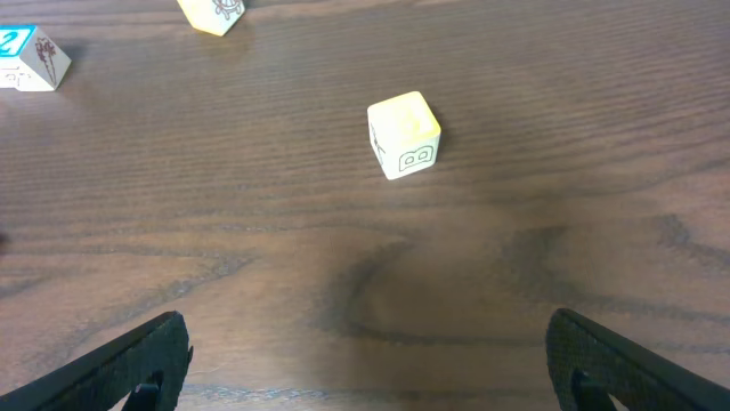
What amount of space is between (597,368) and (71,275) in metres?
0.238

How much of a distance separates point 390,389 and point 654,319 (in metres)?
0.124

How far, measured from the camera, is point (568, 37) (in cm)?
24.4

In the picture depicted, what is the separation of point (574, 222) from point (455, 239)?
0.062m

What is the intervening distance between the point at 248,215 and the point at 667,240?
0.216 meters

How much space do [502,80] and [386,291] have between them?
0.152m

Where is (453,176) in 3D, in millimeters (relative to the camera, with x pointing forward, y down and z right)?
(206, -15, 51)

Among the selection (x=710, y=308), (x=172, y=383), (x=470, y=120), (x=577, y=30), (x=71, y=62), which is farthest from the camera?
(x=71, y=62)

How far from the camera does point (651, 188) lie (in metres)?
0.193

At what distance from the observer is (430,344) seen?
16.9 centimetres

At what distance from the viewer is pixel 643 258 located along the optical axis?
0.585 ft

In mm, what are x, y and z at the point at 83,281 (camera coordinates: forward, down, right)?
(195, 41, -148)

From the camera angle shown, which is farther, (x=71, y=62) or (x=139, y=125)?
(x=71, y=62)

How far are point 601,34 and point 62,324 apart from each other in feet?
1.182

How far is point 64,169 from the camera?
228 millimetres

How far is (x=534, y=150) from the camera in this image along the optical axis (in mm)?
209

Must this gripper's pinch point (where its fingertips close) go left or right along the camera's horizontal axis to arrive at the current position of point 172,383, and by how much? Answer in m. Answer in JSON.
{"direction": "left", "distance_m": 0.045}

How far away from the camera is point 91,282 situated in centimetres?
19.4

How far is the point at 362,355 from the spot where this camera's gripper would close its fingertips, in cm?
8.2

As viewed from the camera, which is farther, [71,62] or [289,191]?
[71,62]

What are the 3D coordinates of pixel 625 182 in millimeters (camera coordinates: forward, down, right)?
(196, -12, 141)

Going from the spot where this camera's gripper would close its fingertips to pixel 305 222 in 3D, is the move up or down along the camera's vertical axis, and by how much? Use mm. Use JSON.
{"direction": "up", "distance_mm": 25}

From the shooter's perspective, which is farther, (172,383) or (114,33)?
(114,33)

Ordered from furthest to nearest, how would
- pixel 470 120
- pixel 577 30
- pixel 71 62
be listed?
pixel 71 62, pixel 577 30, pixel 470 120

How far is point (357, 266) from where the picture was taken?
0.187 metres

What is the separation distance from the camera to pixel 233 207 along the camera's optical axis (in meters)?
0.208

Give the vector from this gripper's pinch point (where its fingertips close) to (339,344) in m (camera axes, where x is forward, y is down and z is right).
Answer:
(0.077, 0.030, -0.010)
